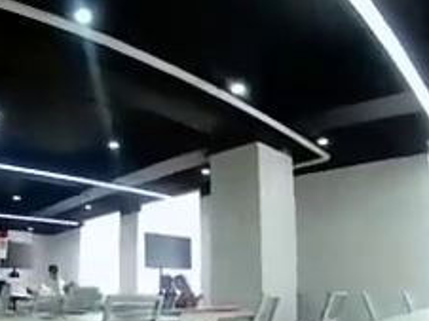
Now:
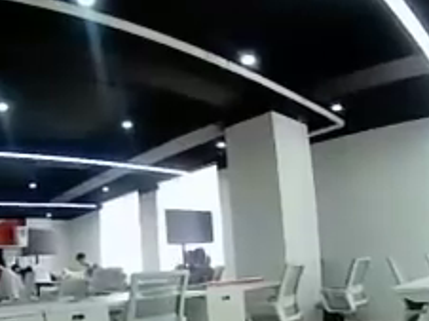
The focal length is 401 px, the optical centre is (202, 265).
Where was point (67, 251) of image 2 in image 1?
[44, 266]
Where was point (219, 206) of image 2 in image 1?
[199, 232]
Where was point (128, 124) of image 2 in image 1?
[114, 144]
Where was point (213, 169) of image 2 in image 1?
[196, 195]
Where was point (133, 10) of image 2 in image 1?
[129, 31]
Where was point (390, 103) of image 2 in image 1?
[376, 139]
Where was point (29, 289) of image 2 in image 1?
[4, 302]
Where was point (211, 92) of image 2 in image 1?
[199, 118]
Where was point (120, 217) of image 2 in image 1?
[100, 236]
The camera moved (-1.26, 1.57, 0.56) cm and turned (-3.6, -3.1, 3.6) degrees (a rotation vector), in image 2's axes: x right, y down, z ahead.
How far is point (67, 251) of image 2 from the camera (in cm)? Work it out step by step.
In image 1: (44, 266)
Lens distortion: too large to triangulate
Depth ≈ 613.5 cm
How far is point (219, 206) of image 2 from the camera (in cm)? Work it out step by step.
In image 1: (199, 232)
Lens distortion: small
Corrected for the turn = (199, 232) rotated by (3.6, 3.1, -3.6) degrees = (218, 206)
Shift in x = 218 − 219 = -1 px, too small to triangulate
Depth ≈ 640.6 cm
